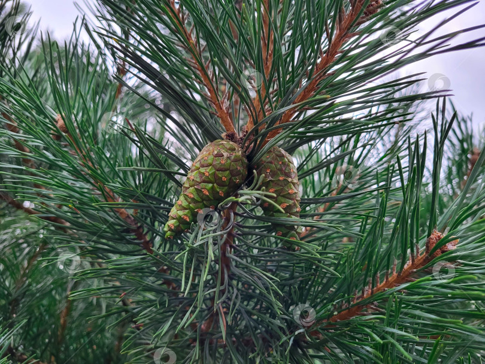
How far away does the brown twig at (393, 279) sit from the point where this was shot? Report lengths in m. Close to 0.279 meters.
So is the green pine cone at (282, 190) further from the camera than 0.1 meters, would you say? Yes
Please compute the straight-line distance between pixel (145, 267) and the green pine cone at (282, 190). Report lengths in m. Somewhere around 0.099 meters.
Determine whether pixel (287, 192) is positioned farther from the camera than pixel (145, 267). No
